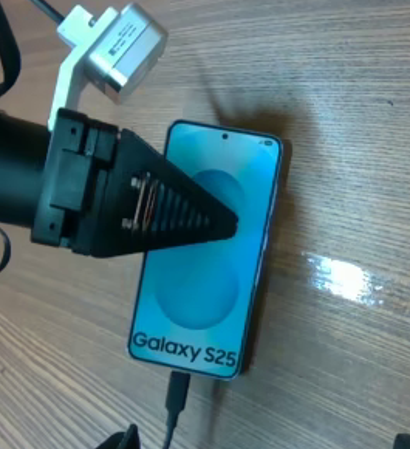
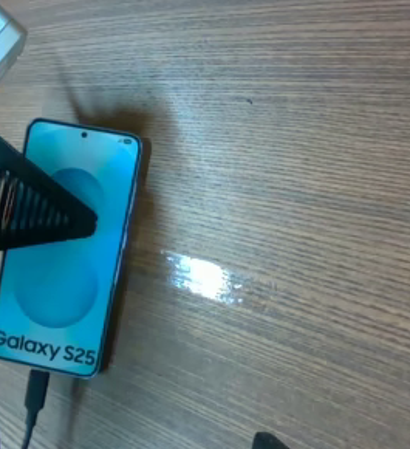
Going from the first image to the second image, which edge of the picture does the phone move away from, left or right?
right
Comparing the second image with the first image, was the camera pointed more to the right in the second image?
yes
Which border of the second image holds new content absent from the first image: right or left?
right
